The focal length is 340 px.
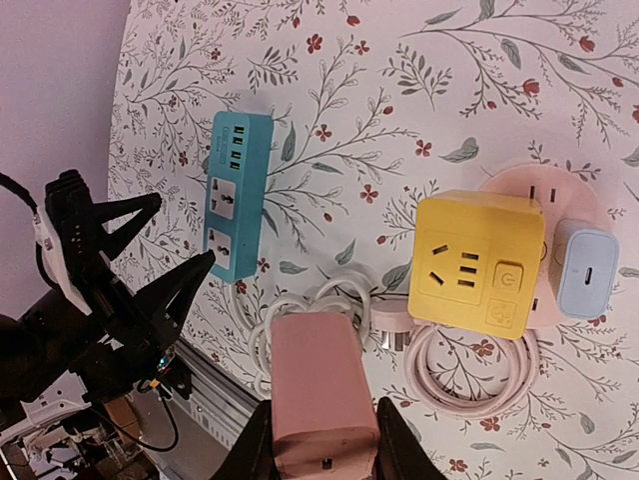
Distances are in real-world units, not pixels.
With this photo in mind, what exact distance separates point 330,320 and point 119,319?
17.5 cm

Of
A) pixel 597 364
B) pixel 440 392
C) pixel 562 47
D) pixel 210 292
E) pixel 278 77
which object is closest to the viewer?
pixel 562 47

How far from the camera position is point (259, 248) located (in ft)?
1.081

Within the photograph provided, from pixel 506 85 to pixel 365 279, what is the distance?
0.180m

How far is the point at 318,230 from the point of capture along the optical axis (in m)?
0.288

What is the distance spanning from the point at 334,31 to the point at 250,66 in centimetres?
9.5

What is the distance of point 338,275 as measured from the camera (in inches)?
11.21

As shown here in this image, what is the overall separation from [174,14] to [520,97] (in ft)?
1.339

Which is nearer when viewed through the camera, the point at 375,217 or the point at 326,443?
the point at 326,443

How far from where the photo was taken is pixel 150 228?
1.451 ft

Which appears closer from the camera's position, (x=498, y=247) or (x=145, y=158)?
(x=498, y=247)

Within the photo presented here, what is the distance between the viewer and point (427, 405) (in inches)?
9.90

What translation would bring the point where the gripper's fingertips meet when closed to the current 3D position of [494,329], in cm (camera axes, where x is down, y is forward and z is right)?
(-1.1, 4.5, 7.8)

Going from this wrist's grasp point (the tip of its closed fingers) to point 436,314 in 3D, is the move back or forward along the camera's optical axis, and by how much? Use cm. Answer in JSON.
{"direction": "forward", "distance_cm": 6.0}

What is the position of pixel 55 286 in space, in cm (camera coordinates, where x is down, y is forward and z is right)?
(3.7, 20.3, -20.2)

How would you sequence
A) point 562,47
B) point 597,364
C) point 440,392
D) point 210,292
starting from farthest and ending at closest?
point 210,292 > point 440,392 > point 597,364 > point 562,47

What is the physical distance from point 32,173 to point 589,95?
0.700m

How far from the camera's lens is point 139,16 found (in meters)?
0.391

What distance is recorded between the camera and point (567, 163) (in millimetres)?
175

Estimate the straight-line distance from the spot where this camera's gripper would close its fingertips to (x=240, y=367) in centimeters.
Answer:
32.7

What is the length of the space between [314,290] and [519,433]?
22.3 cm

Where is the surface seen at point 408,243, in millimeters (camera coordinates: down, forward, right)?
(4, 246, 65)

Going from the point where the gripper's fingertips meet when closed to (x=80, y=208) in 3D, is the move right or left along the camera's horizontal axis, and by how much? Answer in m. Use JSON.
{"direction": "left", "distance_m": 0.140}

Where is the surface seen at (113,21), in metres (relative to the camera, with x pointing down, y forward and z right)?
(-0.374, 0.431, -0.360)

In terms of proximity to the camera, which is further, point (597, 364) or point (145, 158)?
point (145, 158)

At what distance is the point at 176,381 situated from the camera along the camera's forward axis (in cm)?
46.9

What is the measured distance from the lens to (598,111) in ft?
0.510
